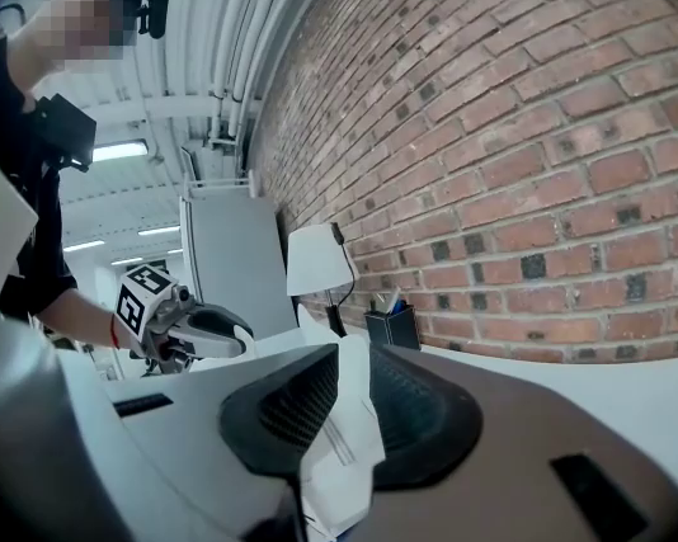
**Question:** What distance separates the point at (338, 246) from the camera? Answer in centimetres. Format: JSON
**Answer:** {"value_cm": 50.3}

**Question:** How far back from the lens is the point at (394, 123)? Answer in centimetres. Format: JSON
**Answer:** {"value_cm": 39.6}

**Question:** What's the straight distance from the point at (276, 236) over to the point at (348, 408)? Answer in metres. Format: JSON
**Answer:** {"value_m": 1.049}

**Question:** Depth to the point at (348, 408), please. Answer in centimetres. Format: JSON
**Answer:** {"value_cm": 31.5}

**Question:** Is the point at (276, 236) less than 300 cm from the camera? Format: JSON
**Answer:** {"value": true}

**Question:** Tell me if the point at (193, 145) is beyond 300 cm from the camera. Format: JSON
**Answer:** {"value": false}

